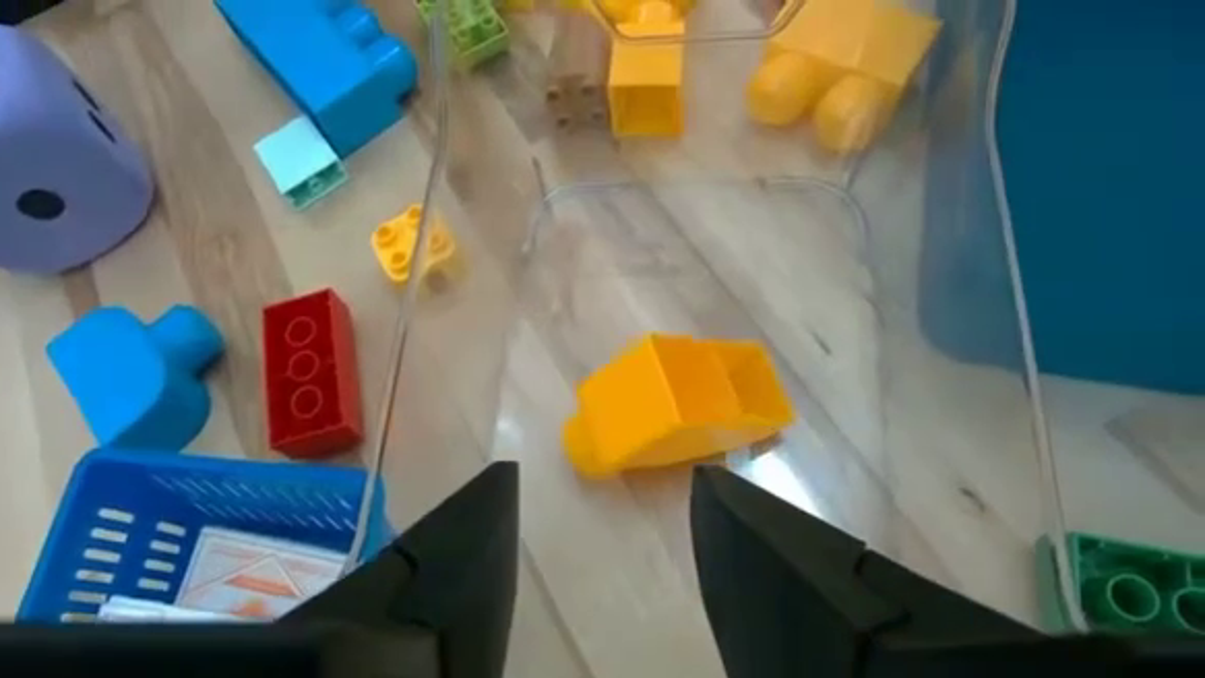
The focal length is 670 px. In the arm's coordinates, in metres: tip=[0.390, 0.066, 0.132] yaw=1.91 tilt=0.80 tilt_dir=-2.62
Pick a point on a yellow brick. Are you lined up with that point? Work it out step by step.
Yellow brick: pixel (678, 404)
Spot straight below the gripper: (648, 596)
Error right in the picture ≈ 0.014 m
Error up in the picture ≈ 0.050 m
Picture right, in the arm's axes = (cos(yaw), sin(yaw)) = (cos(1.91), sin(1.91)) = (-0.333, 0.943)
Picture up, in the arm's axes = (-sin(yaw), cos(yaw)) = (-0.943, -0.333)
Move = error right · picture right + error up · picture up = 0.014 · (-0.333, 0.943) + 0.050 · (-0.943, -0.333) = (-0.052, -0.003) m
New position = tip + move = (0.390, 0.066) + (-0.052, -0.003) = (0.338, 0.063) m
Length of the move = √((-0.052)² + (-0.003)²) = 0.052 m
Lined up (within 0.02 m)? 0.052 ≥ 0.02, so no
